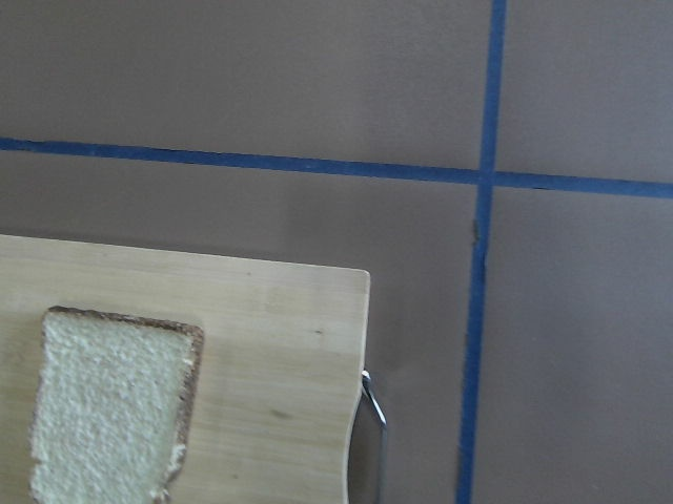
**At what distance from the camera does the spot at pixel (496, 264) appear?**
0.330m

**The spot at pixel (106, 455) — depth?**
0.324m

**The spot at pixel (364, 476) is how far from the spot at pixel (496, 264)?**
0.167m

